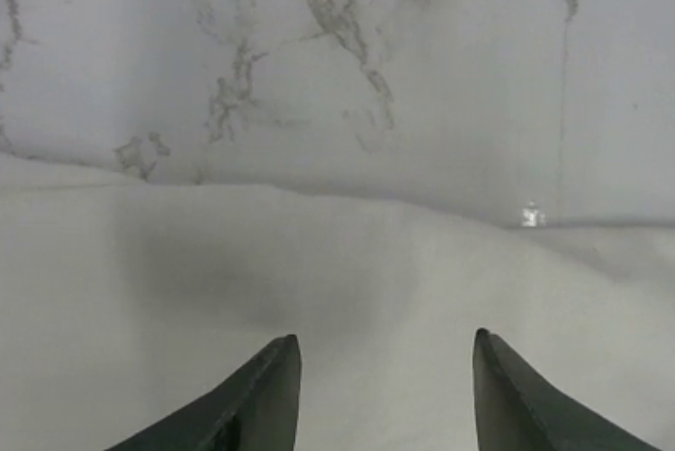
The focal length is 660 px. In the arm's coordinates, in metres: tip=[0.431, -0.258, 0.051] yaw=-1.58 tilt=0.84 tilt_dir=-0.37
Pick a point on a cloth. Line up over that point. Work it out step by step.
Cloth: pixel (34, 308)
Where the gripper would land: (338, 325)
Offset right in the picture: about -0.074 m
Offset up in the picture: about 0.008 m
Picture right, in the arm's axes = (cos(yaw), sin(yaw)) = (cos(-1.58), sin(-1.58)) = (-0.009, -1.000)
Picture up, in the arm's axes = (-sin(yaw), cos(yaw)) = (1.000, -0.009)
Move = offset right * picture right + offset up * picture up = -0.074 * (-0.009, -1.000) + 0.008 * (1.000, -0.009) = (0.009, 0.074) m
Target = tip + move = (0.431, -0.258) + (0.009, 0.074) = (0.440, -0.184) m
Length of the move = sqrt(0.009^2 + 0.074^2) = 0.075 m
Lined up already (within 0.02 m)? 0.075 >= 0.02, so no
